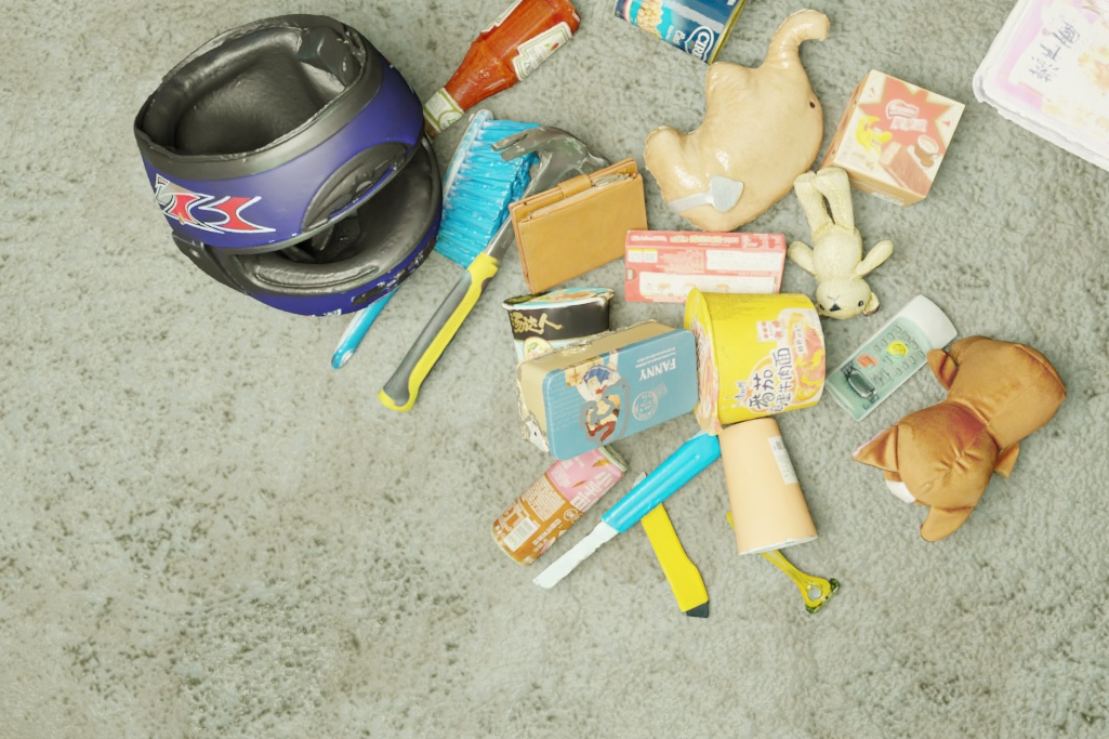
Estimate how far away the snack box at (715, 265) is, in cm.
97.4
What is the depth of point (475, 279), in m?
0.949
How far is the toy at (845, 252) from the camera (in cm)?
95.1
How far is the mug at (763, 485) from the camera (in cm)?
96.9
